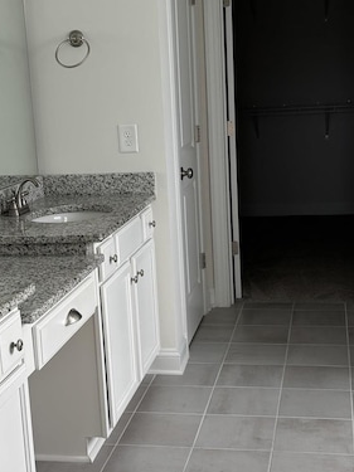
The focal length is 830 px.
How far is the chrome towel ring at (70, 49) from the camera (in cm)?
371.9
